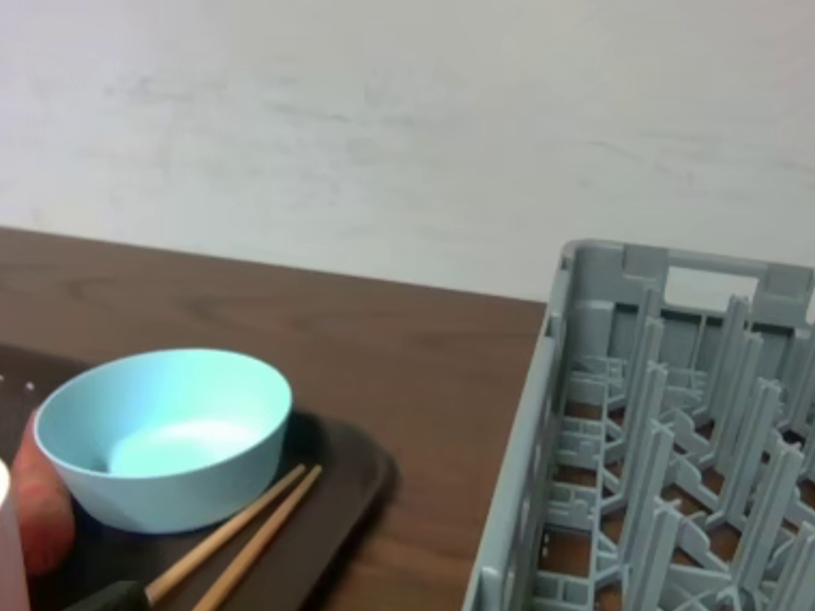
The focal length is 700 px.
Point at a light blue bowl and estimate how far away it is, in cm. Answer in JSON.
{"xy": [161, 427], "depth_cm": 38.6}
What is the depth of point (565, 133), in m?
0.538
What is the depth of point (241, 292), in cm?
59.2
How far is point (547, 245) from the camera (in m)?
0.583
